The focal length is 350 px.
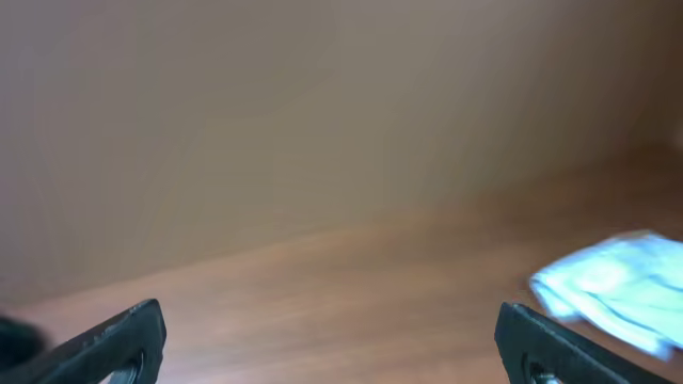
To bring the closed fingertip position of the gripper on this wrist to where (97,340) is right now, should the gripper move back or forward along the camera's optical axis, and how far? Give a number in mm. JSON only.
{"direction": "back", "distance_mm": 26}

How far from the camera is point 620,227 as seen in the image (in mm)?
483

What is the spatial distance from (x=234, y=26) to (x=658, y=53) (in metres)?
0.589

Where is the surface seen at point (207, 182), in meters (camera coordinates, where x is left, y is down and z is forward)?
(0.210, -0.013, 0.556)

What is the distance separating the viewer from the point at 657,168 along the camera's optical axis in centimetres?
55.1

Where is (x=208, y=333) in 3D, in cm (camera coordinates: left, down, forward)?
(19.7, 21.7, 52.4)

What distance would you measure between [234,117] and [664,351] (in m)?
0.571

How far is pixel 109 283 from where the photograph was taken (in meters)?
0.678

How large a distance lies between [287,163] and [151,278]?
0.368 meters

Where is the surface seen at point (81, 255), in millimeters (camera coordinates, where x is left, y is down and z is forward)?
(470, 119, 628)

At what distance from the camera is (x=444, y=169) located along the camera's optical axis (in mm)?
578

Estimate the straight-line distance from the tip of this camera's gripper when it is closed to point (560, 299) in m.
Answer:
0.422

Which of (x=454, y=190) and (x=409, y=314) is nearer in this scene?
(x=409, y=314)

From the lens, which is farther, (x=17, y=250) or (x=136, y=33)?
(x=17, y=250)

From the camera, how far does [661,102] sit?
0.536m

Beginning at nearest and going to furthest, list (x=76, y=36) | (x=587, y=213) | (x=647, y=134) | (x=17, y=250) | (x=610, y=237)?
(x=76, y=36), (x=610, y=237), (x=587, y=213), (x=647, y=134), (x=17, y=250)

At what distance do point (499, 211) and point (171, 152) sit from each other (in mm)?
527

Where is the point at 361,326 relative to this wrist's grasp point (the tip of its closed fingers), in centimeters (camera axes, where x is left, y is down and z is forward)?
(-3.1, 14.9, 37.2)

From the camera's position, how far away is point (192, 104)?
0.479 m

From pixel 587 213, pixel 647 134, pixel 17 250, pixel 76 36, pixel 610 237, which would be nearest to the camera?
pixel 76 36

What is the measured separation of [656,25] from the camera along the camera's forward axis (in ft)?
1.530

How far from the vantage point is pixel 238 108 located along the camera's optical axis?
48.8 cm

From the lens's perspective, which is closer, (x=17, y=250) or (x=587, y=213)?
(x=587, y=213)

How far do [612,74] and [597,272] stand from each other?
30.0 centimetres

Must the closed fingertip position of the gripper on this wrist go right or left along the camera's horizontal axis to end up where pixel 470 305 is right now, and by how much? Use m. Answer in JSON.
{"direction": "right", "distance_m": 0.172}

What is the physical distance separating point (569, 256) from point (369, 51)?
38.7cm

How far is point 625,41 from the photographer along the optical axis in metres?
0.475
